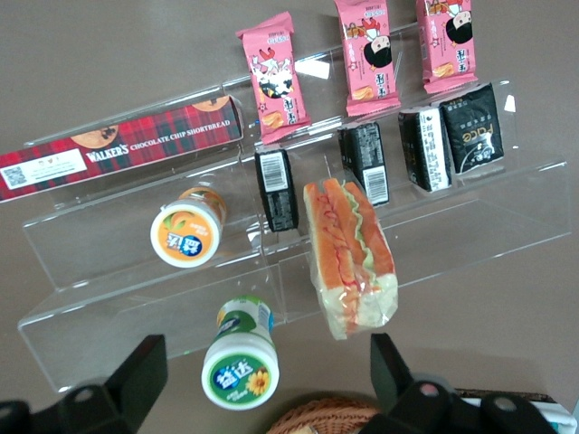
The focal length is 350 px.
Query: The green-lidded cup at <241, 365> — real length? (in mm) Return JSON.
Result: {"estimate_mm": 91}
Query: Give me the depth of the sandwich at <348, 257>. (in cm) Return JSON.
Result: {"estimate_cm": 22.9}
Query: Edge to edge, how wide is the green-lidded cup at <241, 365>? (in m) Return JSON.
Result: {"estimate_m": 0.050}
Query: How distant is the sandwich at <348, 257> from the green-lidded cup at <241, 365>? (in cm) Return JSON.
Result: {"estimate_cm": 10.9}
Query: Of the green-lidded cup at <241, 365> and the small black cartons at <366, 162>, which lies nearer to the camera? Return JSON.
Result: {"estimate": "green-lidded cup"}
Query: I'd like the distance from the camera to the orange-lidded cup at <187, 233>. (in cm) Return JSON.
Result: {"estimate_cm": 28.0}
